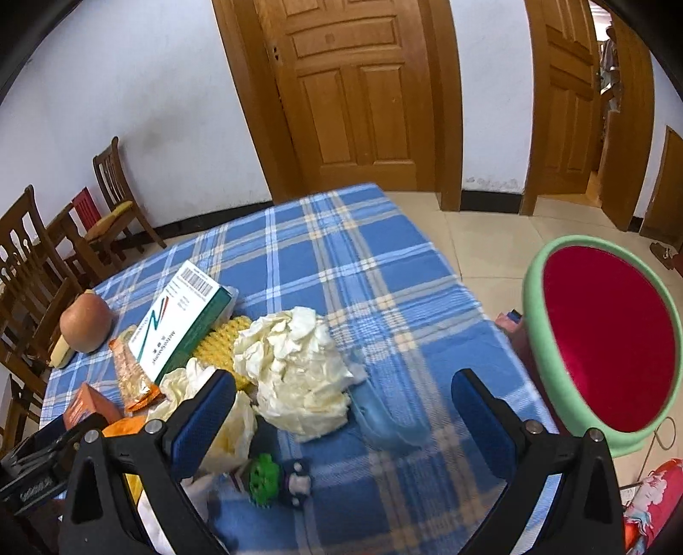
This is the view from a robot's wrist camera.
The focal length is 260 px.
What's the z-distance of the spot at pixel x=462, y=206 from the camera (cm)?
Answer: Approximately 116.4 centimeters
Identify whichever of the spot at pixel x=138, y=356 and the spot at pixel x=193, y=201 lies farther from the camera.
Answer: The spot at pixel x=193, y=201
How far away does the spot at pixel x=351, y=283 sit from the point where this was shot (cm)?
Answer: Approximately 20.9 centimeters
For this image, is the camera closer to the spot at pixel x=121, y=365 or not, when compared with the spot at pixel x=160, y=286?
Answer: Yes
Distance of the spot at pixel x=205, y=129 from the lens (cm)?
Answer: Approximately 100.9 centimeters
Using depth, how far is the spot at pixel x=205, y=129 from the spot at pixel x=193, y=201 (cm)?
Answer: Approximately 50.8 centimeters
